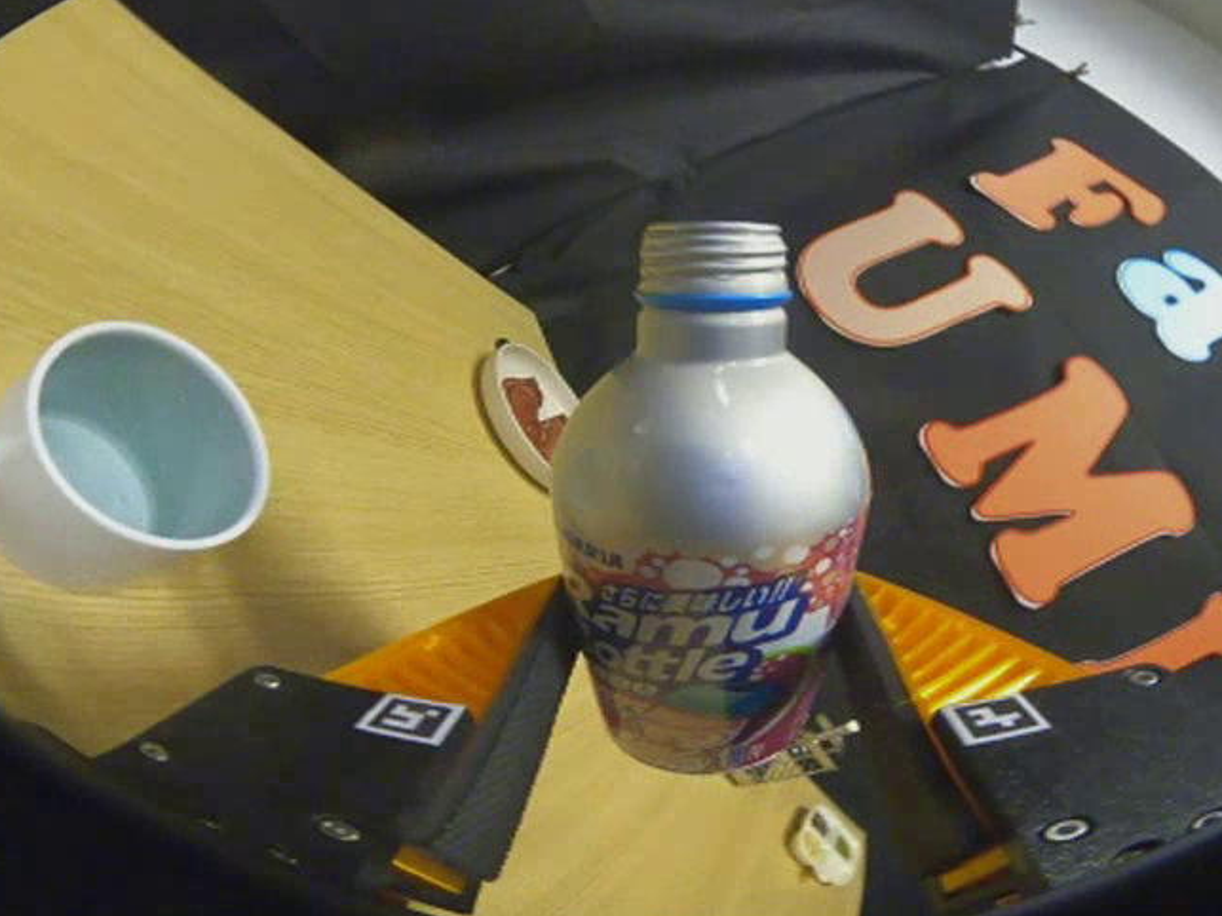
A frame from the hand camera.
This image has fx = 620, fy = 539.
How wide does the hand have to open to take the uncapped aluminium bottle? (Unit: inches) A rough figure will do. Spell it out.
two inches

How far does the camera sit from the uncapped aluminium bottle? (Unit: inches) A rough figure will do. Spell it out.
four inches

